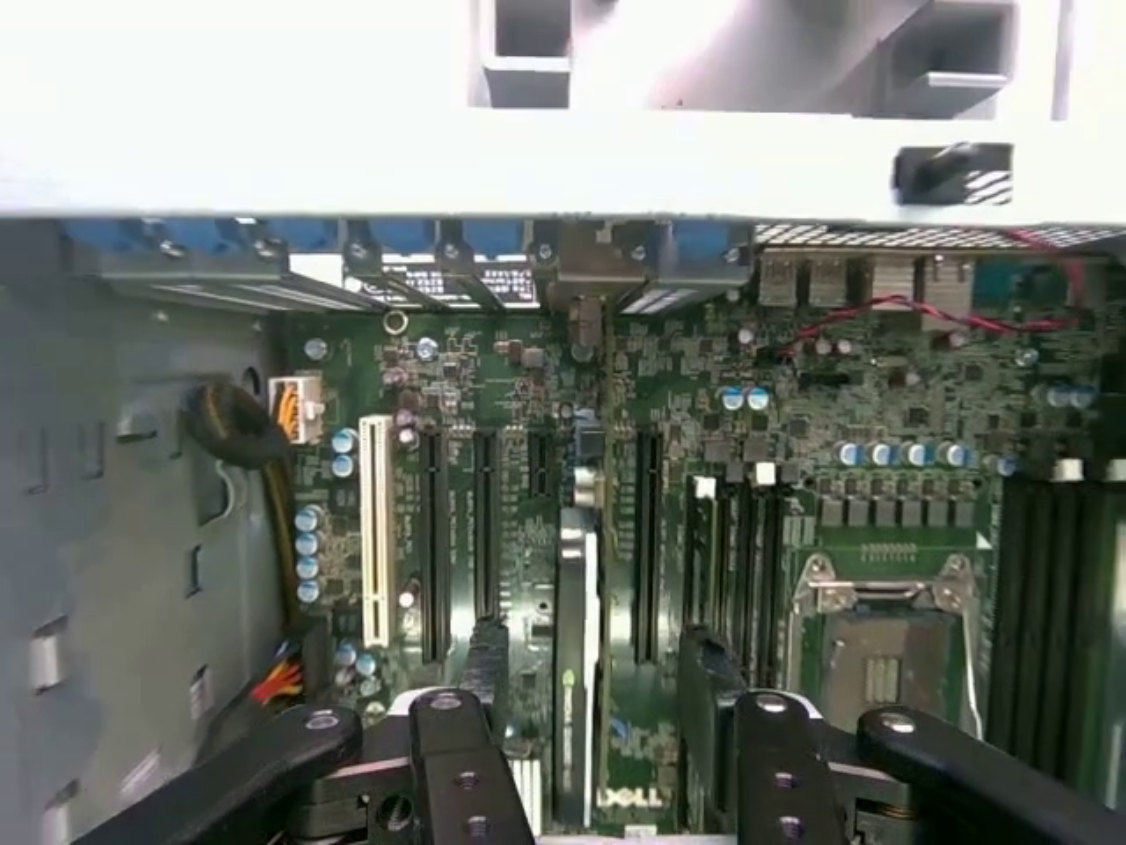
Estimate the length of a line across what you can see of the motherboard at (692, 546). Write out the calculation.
Physical size ≈ 27.4 cm
Endpoints: (299, 597), (1002, 506)
Size in pixels = √((1002 - 299)² + (597 - 506)²) = 709 px
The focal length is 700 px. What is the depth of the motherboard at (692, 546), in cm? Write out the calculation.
Distance from the camera = focal length · physical size / size in pixels = 700 · 27.4 / 709 = 27.1 cm
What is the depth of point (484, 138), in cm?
10.9
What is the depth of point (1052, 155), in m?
0.111
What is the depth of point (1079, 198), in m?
0.111
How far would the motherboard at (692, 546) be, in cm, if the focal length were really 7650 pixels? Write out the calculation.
Distance from the camera = focal length · physical size / size in pixels = 7650 · 27.4 / 709 = 295.6 cm
